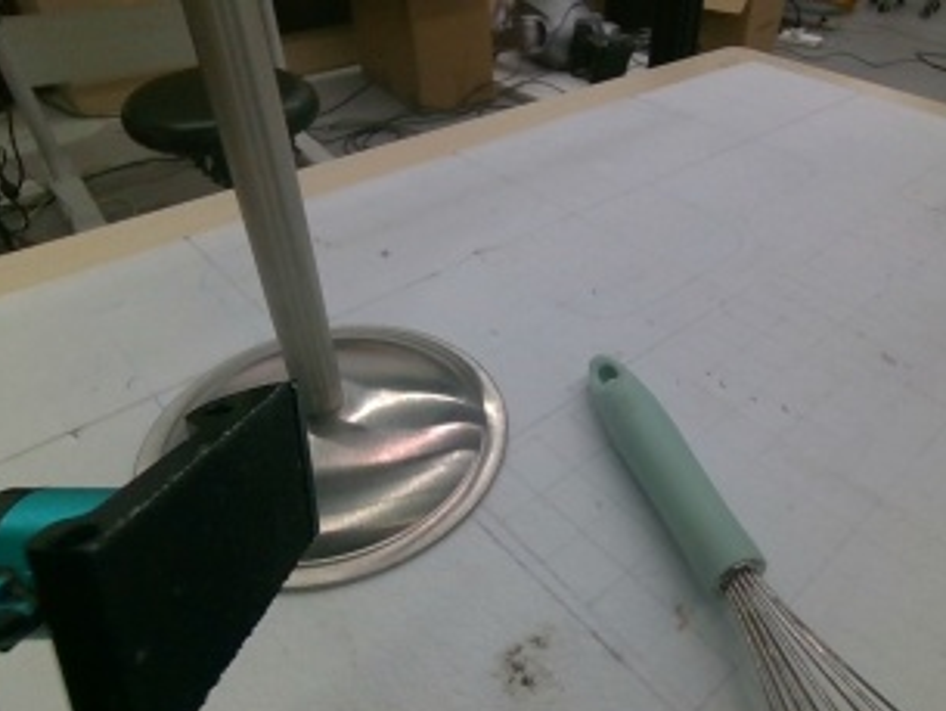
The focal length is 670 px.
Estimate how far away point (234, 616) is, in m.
0.072
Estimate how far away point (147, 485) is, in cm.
6.3
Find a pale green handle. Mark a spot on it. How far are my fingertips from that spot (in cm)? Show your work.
Where the fingertips would meet: at (629, 410), depth: about 11.2 cm
Pale green handle: at (646, 439), depth: about 25.8 cm
Ahead = object depth - fingertip depth = 25.8 - 11.2 = 14.6 cm
Right of the fingertips: about 2.1 cm
Down from the fingertips: about 2.0 cm
Total distance = sqrt(ahead^2 + right^2 + down^2) = sqrt(14.6^2 + 2.1^2 + 2.0^2) = 14.9 cm
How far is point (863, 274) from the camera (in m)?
0.402
